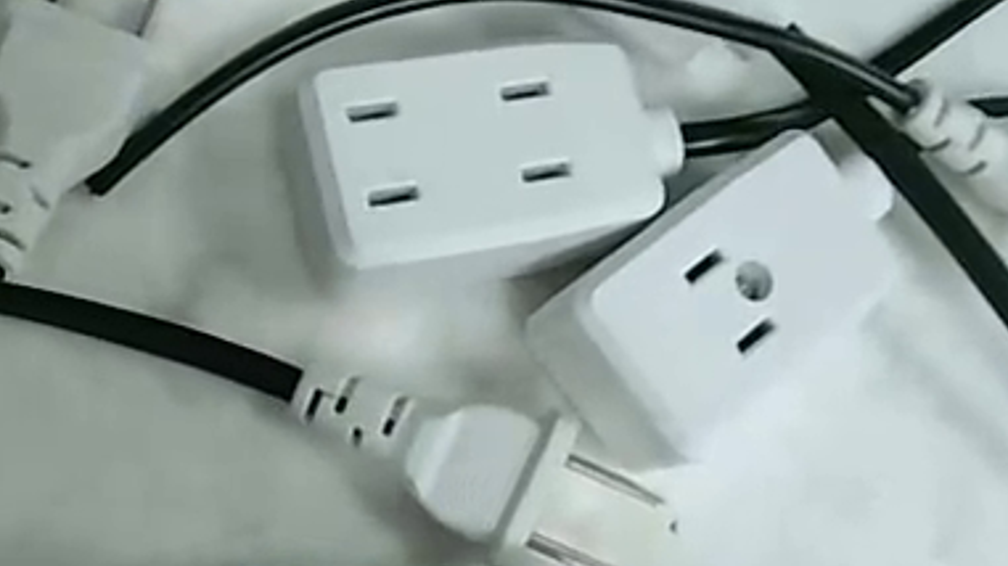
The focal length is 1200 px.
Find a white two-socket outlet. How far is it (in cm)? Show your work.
Location: (488, 157)
Edges: (481, 48), (509, 271)
Span in the image = √((509 - 481)² + (271 - 48)²) = 225 px
Actual span ≈ 3.2 cm
Distance = focal length · actual span / span in the image = 1200 · 3.2 / 225 = 17.1 cm
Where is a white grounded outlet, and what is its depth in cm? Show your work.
Location: (739, 297)
Edges: (575, 411), (852, 207)
Span in the image = √((852 - 575)² + (411 - 207)²) = 344 px
Actual span ≈ 5.2 cm
Distance = focal length · actual span / span in the image = 1200 · 5.2 / 344 = 18.1 cm
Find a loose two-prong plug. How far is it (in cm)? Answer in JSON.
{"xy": [527, 482], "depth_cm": 17.6}
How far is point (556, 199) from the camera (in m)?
0.17
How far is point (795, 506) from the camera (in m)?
0.19
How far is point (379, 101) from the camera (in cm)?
16.6
